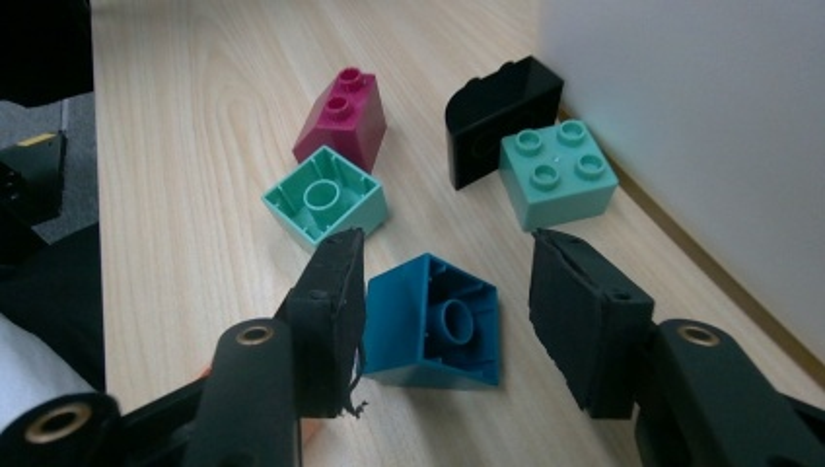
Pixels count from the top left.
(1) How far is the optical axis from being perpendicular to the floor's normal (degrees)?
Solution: 58 deg
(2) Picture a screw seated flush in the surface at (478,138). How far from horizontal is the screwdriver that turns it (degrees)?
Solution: 2 deg
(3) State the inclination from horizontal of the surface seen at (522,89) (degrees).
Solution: 3 deg
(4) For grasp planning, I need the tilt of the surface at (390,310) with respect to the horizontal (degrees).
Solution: 44 deg
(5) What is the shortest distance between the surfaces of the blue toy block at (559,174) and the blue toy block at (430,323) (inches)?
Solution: 1.1 inches
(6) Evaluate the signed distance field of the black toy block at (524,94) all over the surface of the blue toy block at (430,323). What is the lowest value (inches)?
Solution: 1.8 inches
